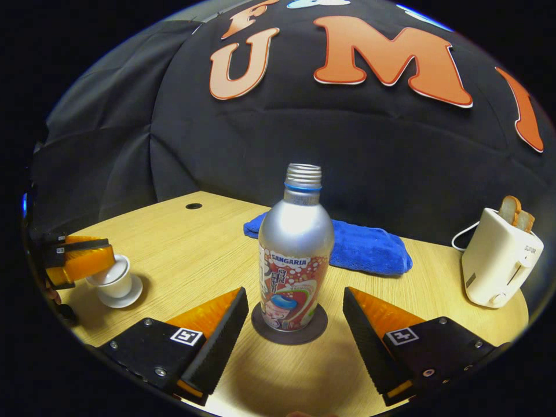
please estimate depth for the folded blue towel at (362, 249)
approx. 26.3 cm

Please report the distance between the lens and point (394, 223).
approx. 36.7 cm

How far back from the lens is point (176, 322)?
approx. 7.9 cm

